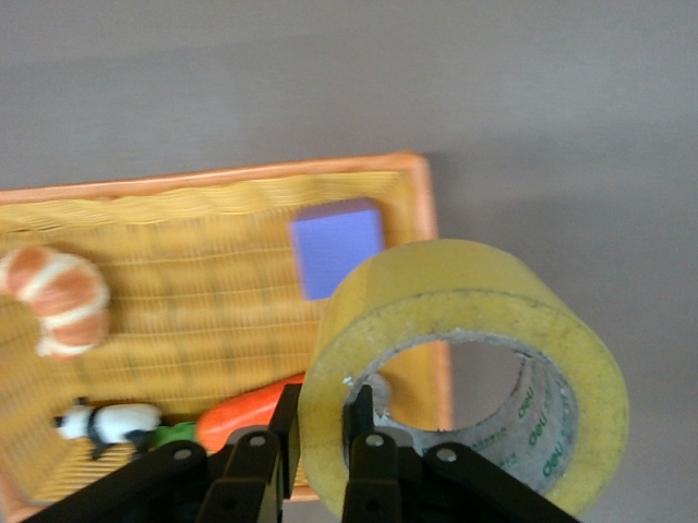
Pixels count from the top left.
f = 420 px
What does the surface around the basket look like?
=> A plain grey surface.
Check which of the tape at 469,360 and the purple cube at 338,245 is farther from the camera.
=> The tape
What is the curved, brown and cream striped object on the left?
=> It looks like a croissant.
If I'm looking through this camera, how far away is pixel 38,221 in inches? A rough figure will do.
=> 13 inches
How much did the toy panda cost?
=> I can't tell from the photo.
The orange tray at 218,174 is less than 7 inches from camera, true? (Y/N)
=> N
